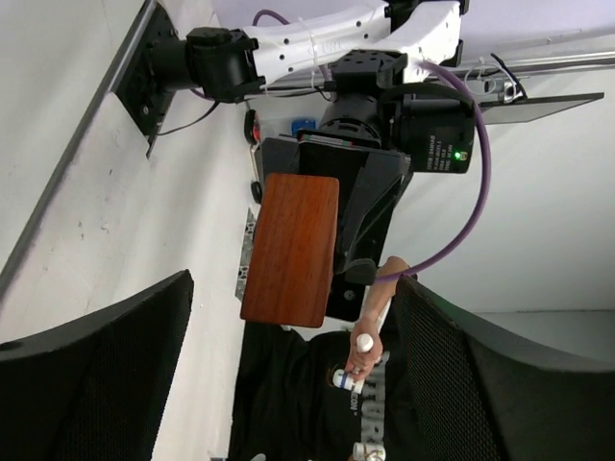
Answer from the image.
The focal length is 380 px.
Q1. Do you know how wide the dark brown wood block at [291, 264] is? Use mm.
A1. 29mm, roughly.

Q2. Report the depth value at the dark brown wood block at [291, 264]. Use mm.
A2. 132mm from the camera.

